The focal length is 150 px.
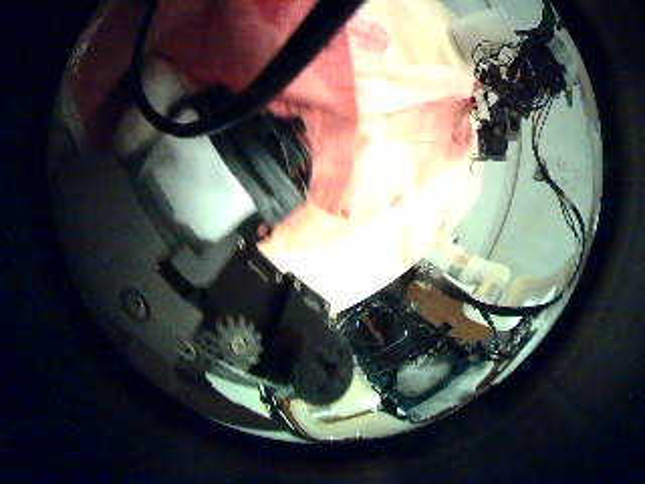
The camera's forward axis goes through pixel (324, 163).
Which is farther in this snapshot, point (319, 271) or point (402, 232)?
point (402, 232)

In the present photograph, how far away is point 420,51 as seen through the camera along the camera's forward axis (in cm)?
22.1

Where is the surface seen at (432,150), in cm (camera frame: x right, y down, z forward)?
(21.7, -2.7, 26.8)

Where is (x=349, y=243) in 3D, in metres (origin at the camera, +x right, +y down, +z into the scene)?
(0.041, 0.130, 0.230)

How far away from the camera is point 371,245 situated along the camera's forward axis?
0.251 metres

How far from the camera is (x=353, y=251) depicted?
237mm

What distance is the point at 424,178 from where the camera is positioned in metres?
0.272

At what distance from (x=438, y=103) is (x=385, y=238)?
293 millimetres

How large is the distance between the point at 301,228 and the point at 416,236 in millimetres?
284

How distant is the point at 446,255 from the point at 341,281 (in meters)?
0.356

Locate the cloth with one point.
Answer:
[383,122]

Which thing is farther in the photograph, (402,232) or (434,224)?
(434,224)

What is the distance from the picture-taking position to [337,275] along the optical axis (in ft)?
0.776

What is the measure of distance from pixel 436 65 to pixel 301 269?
1.541 feet

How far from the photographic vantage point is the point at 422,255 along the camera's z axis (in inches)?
13.51

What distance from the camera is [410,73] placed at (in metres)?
0.217

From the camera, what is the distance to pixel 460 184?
35.5 cm

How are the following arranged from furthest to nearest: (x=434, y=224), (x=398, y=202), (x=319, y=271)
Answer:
(x=434, y=224), (x=398, y=202), (x=319, y=271)
